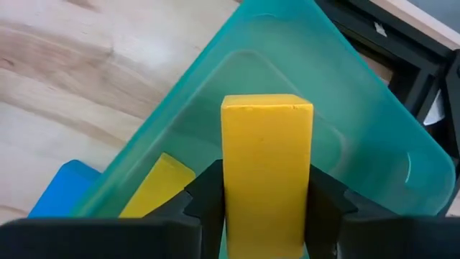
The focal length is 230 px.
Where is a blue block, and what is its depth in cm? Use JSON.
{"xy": [61, 190], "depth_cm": 12.8}
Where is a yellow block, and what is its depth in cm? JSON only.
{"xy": [266, 158], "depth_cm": 7.8}
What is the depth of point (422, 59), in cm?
14.5
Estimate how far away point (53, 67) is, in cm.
13.1
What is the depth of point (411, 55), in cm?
14.4
